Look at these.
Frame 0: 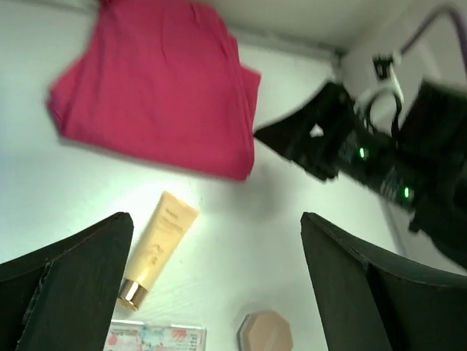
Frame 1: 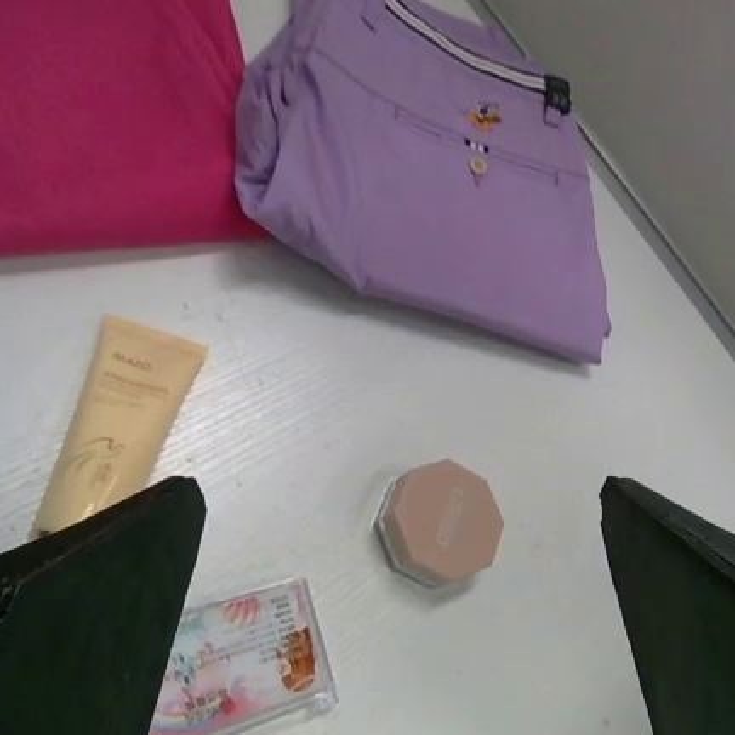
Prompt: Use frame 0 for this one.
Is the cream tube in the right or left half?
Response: left

